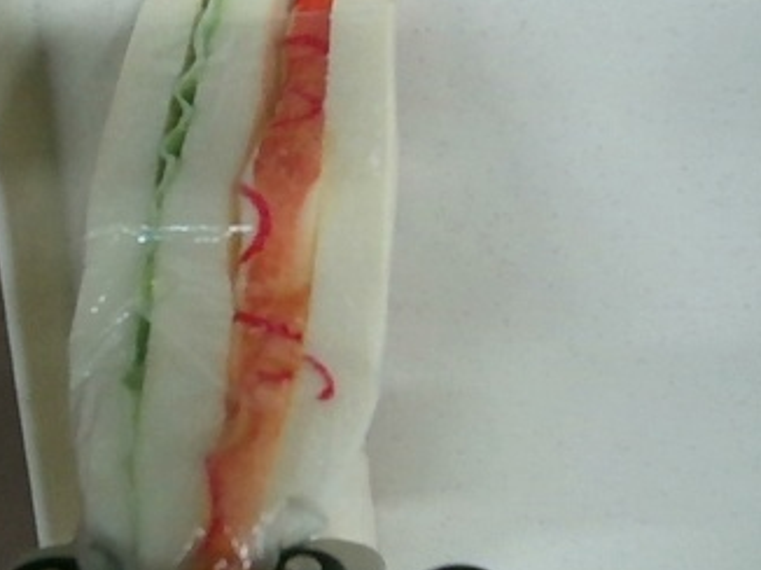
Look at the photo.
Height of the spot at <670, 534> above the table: 0.0 centimetres.
